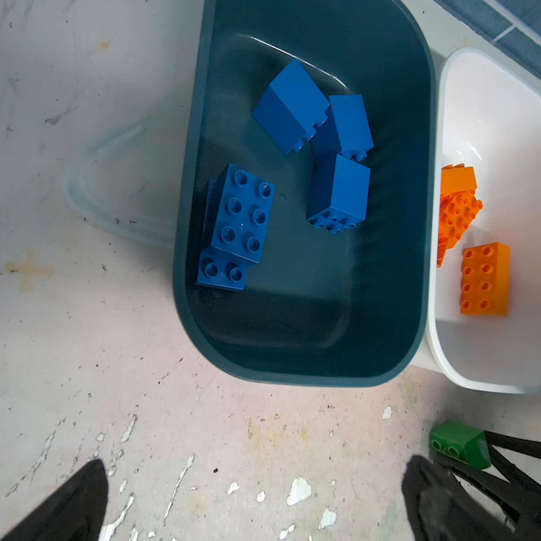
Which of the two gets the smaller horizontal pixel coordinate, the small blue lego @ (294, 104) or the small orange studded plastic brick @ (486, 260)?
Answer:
The small blue lego
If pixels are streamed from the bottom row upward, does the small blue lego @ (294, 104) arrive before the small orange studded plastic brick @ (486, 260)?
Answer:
No
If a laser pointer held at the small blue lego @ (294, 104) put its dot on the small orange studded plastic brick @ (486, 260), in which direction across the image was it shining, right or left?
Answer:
Right
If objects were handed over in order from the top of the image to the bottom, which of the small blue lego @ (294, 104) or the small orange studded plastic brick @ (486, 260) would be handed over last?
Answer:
The small orange studded plastic brick
